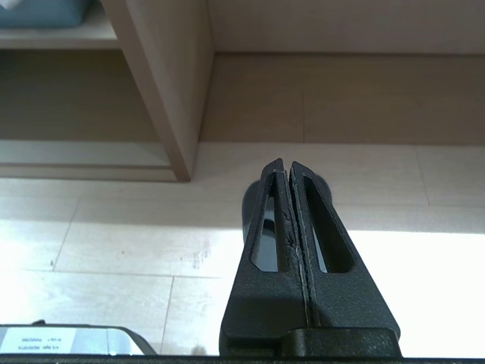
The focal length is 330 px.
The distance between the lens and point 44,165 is 34 inches.
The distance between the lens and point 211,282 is 29 inches.
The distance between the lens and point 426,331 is 25 inches.
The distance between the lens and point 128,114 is 36 inches.
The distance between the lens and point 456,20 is 37 inches.
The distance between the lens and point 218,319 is 27 inches.
